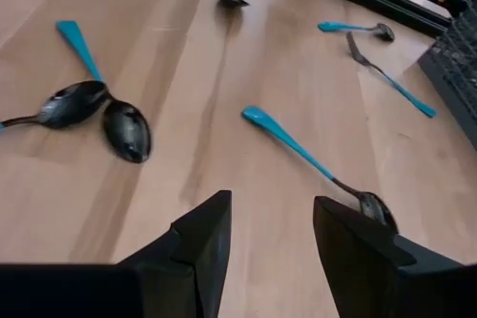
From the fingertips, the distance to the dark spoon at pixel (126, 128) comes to 0.171 m.
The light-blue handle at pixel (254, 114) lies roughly 0.204 m from the fingertips.
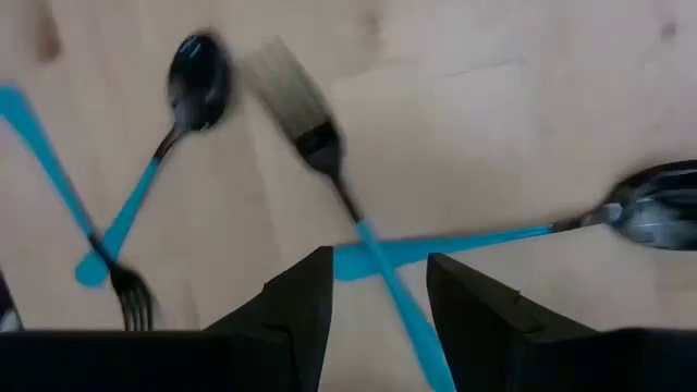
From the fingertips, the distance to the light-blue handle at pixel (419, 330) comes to 0.103 m.
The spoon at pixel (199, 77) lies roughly 0.130 m from the fingertips.
